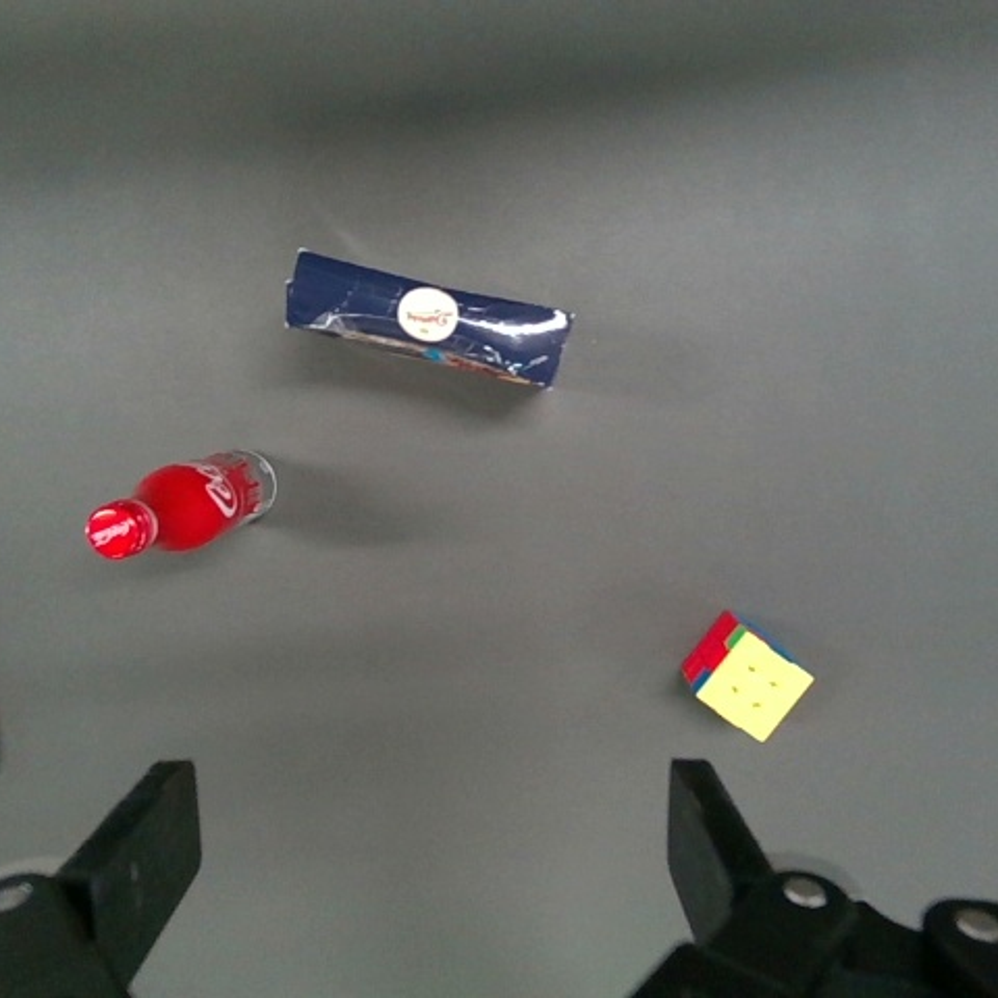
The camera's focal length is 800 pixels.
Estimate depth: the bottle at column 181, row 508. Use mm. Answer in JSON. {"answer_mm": 447}
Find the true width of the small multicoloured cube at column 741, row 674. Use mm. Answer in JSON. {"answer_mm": 72}
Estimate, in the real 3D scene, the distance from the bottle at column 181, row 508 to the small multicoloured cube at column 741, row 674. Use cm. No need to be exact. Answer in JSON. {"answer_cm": 36}
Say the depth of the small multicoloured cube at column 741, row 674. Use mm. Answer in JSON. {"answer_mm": 526}
